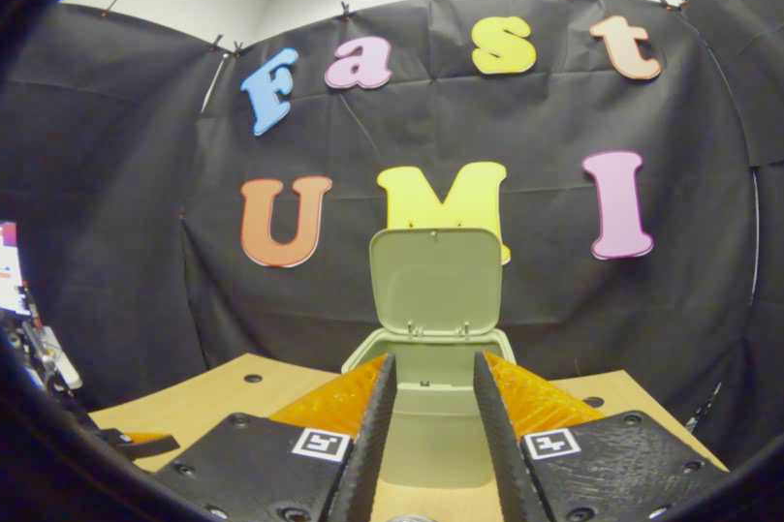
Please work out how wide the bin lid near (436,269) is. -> 20 cm
